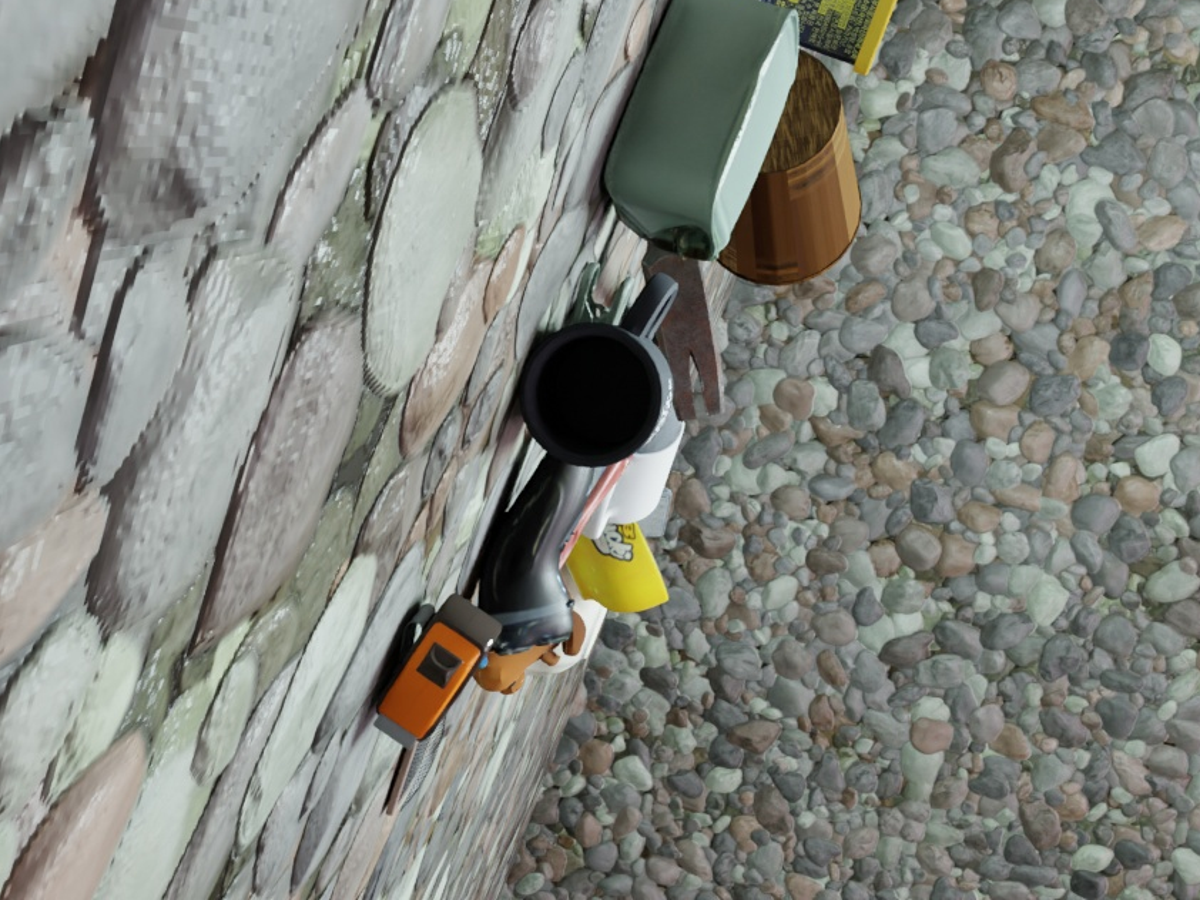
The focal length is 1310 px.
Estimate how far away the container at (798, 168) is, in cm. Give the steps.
Endpoints: (824, 64), (740, 278)
True size ~ 17.2 cm
Apparent size = sqrt((824 - 740)**2 + (278 - 64)**2) = 230 px
Depth = focal length * true size / apparent size = 1310 * 17.2 / 230 = 98.0 cm
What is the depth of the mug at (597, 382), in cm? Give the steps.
Endpoints: (647, 280), (646, 445)
True size ~ 8.5 cm
Apparent size = sqrt((647 - 646)**2 + (445 - 280)**2) = 165 px
Depth = focal length * true size / apparent size = 1310 * 8.5 / 165 = 67.5 cm
